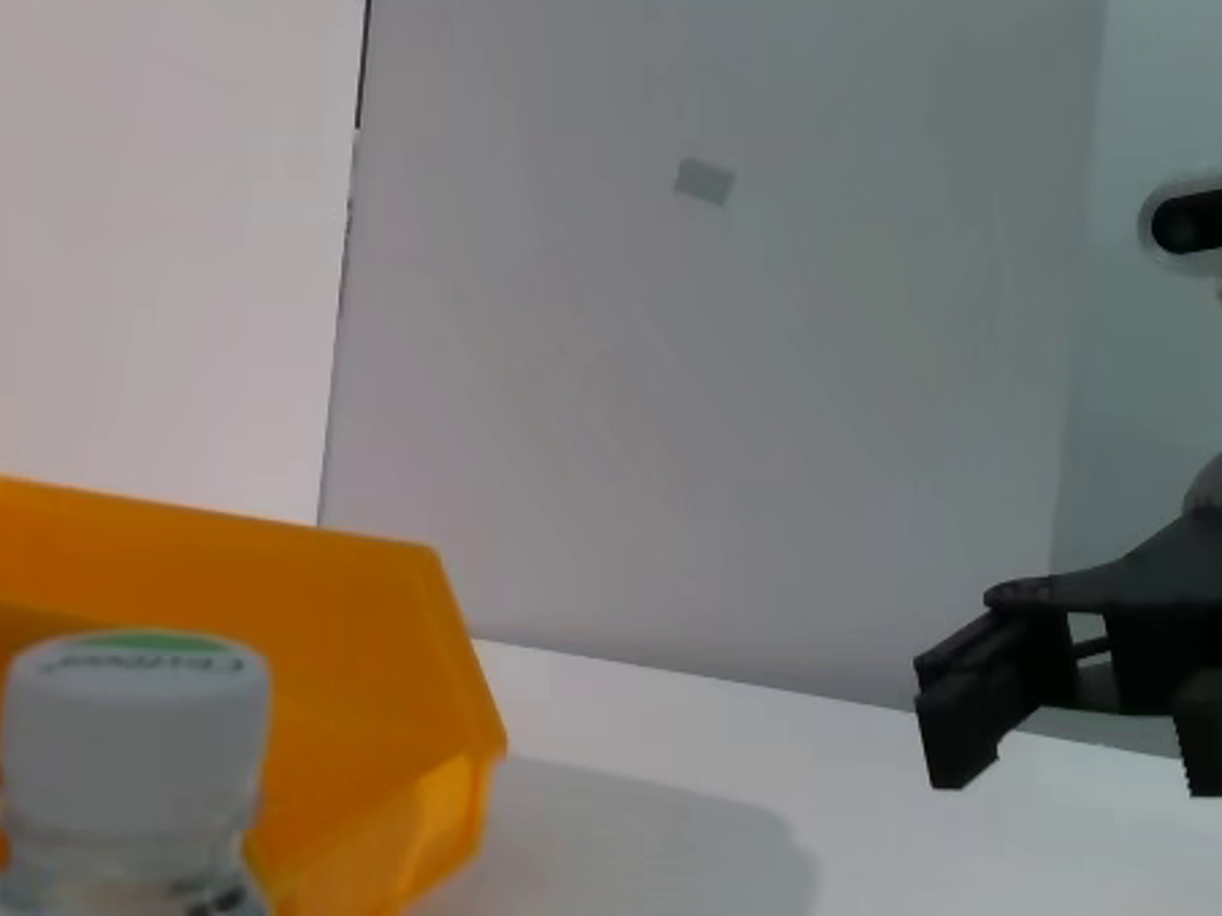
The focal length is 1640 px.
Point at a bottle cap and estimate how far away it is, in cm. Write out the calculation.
Position in the image: (131, 716)
Edge pixels: (135, 632), (135, 836)
Size in the image = 836 − 632 = 204 px
Real size ≈ 2.6 cm
Distance from the camera = focal length × real size / size in the image = 1640 × 2.6 / 204 = 20.9 cm
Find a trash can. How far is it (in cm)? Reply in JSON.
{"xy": [367, 657], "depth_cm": 54.9}
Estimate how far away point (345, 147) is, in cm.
88.3
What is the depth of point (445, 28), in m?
0.885
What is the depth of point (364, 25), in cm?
88.8
